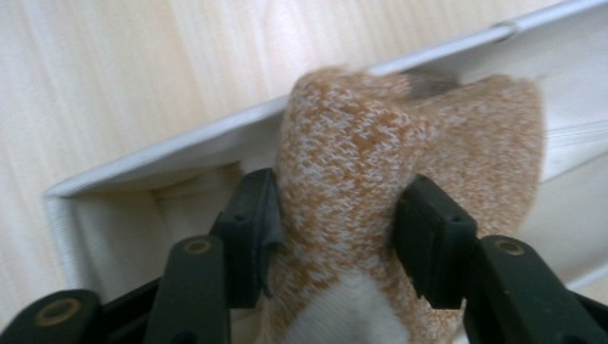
distance from camera to the spot at pixel (370, 215) (inches)? Digits only. 3.4
The spot at pixel (481, 192) vs the orange knitted sock seen at (373, 172), which is nearer the lens? orange knitted sock seen at (373, 172)
I wonder if the spot at pixel (224, 248) is further away from the camera than the spot at pixel (367, 290). (yes/no) No
Is the spot at pixel (465, 155) or is the spot at pixel (483, 252) the farther one from the camera? spot at pixel (465, 155)
How far away does the spot at pixel (326, 106) sit from the point where this was shot (inches)? Digits only. 3.2
Please compute the straight-line distance between the spot at pixel (224, 248) and the orange knitted sock seen at (373, 172). Report lengths in inches. Digits only. 1.7
What's the 3D distance the spot at pixel (367, 290) to the spot at pixel (481, 192) (inches)? Digits only. 3.2
